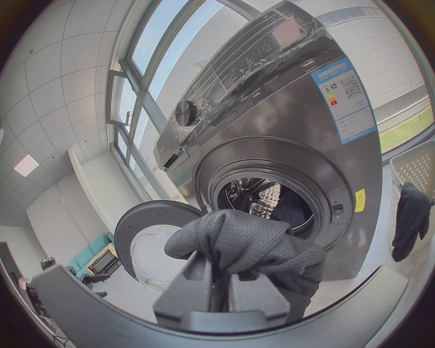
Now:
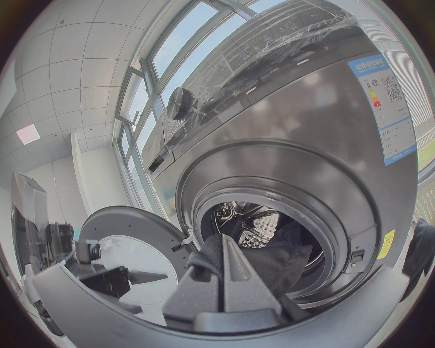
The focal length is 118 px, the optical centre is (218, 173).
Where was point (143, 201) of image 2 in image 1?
[151, 195]
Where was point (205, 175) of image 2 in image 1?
[215, 163]
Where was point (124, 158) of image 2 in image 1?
[125, 158]
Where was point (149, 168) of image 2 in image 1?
[165, 165]
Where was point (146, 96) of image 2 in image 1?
[134, 95]
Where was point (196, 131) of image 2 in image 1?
[204, 134]
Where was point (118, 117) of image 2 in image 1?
[110, 121]
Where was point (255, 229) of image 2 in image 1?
[261, 200]
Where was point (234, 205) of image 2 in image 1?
[240, 182]
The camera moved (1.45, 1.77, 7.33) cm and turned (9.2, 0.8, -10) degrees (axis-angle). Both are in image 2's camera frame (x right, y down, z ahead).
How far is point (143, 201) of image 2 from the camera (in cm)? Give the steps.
Same point in image 1: (151, 195)
Lens distortion: too large to triangulate
Estimated depth ≈ 297.3 cm
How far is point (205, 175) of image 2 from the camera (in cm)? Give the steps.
Same point in image 1: (215, 163)
Lens distortion: small
Corrected for the turn = (215, 163) rotated by (-9.2, -0.8, 10) degrees = (213, 181)
Parallax in x = 213 − 205 = 8 px, too small to triangulate
Estimated depth ≈ 21.9 cm
